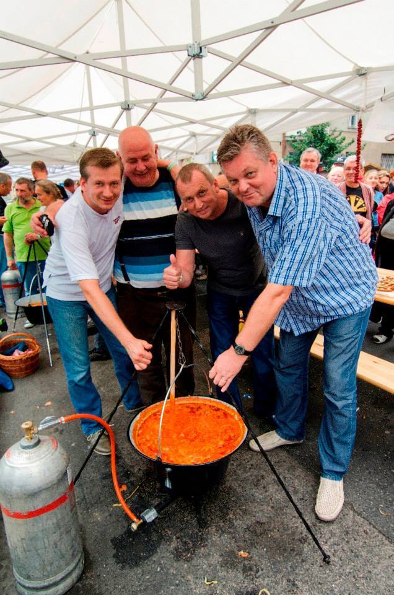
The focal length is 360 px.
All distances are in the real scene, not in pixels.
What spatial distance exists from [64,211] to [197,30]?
3.34 meters

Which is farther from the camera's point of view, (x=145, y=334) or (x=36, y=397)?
(x=36, y=397)

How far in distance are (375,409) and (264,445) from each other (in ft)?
3.98

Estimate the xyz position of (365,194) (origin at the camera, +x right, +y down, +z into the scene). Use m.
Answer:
(2.31, -1.40, 4.89)

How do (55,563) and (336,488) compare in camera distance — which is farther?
(336,488)

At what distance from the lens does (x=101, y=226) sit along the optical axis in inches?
94.0

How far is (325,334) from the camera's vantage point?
2135 mm

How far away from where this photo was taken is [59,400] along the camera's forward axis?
3.60 meters

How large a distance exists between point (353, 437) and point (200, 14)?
5.04 meters

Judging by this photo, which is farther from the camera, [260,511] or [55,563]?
[260,511]

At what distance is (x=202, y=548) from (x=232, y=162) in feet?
6.84

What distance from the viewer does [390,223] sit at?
3428 mm

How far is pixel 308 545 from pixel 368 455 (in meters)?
0.95

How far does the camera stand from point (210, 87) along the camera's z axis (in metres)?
5.04

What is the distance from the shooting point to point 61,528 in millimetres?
1692

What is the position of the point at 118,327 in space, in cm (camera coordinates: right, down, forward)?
(-46, 18, 208)

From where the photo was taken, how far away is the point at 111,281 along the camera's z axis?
2.77 metres

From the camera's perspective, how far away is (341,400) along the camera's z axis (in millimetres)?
2123

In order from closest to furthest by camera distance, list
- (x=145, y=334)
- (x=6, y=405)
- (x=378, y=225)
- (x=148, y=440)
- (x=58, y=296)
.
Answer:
(x=148, y=440) < (x=58, y=296) < (x=145, y=334) < (x=6, y=405) < (x=378, y=225)

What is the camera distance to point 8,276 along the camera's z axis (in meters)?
5.66

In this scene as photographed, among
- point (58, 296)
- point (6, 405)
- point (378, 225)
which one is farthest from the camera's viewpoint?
point (378, 225)

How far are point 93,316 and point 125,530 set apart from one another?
1.42 m

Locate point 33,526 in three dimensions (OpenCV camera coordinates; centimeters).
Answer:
(-74, 103, 161)
